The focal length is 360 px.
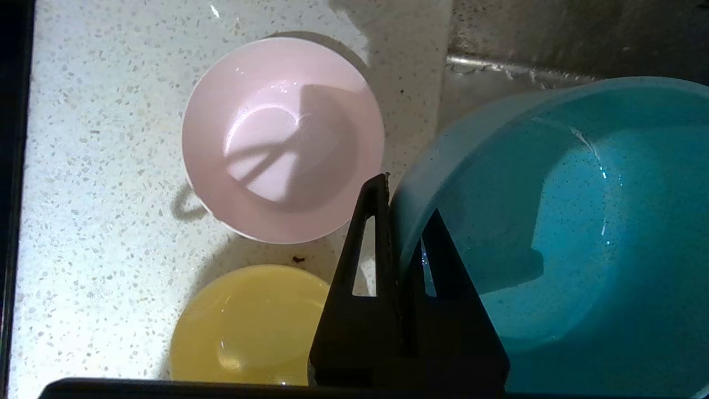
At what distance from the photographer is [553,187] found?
0.15 meters

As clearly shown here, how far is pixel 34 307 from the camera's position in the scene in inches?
9.33

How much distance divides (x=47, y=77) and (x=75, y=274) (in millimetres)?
125

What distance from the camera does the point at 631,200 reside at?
146 millimetres

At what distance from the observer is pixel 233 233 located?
24.7 cm

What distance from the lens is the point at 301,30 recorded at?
0.24m

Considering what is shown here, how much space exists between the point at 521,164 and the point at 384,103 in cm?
13.4

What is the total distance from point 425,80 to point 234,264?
0.19m

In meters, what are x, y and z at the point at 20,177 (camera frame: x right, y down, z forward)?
(-0.212, -0.015, 0.224)

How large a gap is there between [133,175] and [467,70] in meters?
0.41

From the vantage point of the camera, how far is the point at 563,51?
0.42m

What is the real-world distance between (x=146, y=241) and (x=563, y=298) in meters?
0.24

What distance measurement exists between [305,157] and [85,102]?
0.14 meters

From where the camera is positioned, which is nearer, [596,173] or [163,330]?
[596,173]

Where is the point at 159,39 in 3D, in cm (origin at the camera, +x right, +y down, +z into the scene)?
(-12.7, -10.4, 23.0)

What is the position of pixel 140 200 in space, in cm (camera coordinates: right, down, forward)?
(-14.3, -0.1, 23.5)

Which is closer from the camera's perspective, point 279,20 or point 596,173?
point 596,173

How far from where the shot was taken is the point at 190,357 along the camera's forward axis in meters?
0.23

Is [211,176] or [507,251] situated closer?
[507,251]

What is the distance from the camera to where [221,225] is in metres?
0.24

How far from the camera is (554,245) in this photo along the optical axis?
0.15 m
